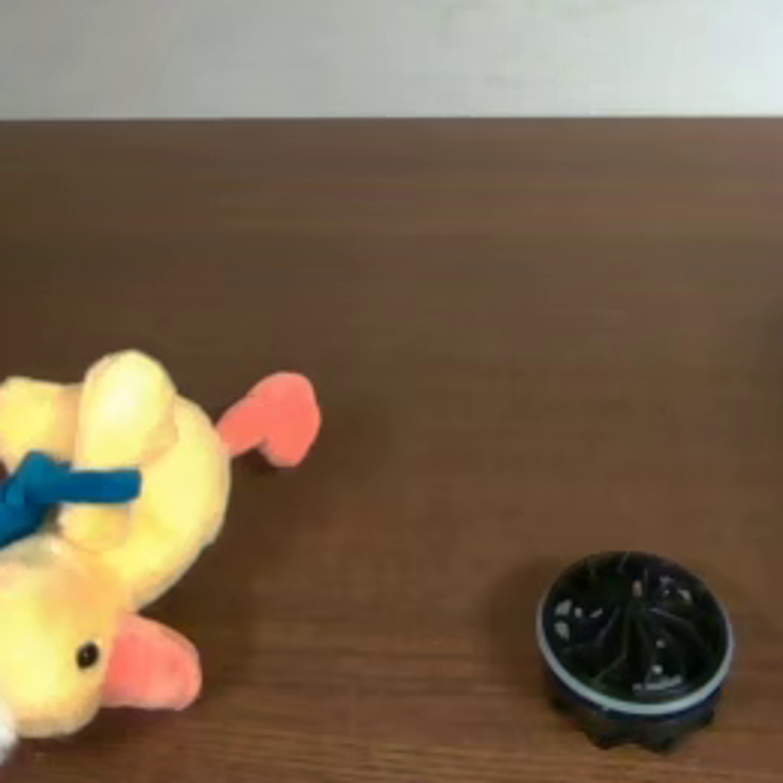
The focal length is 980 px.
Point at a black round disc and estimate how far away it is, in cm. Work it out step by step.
Pixel: (636, 633)
Edge pixels: (540, 650), (733, 650)
Apparent size = 733 - 540 = 193 px
Real size ~ 5.1 cm
Depth = focal length * real size / apparent size = 980 * 5.1 / 193 = 25.9 cm
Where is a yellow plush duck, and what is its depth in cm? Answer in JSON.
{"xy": [94, 543], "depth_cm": 26.9}
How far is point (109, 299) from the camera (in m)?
0.467
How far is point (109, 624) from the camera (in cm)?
25.9
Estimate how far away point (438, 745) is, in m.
0.264
